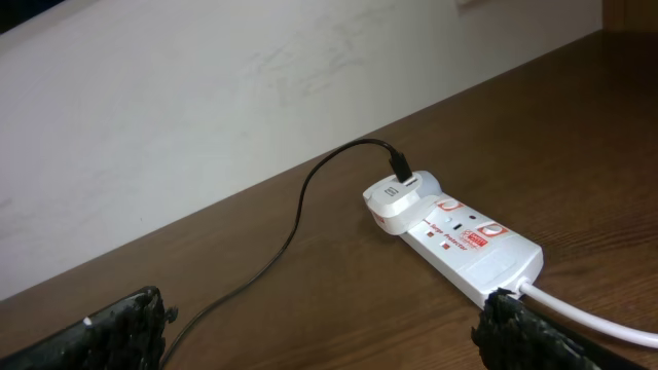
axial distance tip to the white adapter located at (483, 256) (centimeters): 14.6
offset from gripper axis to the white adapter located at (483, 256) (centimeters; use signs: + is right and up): 12.5, -9.1
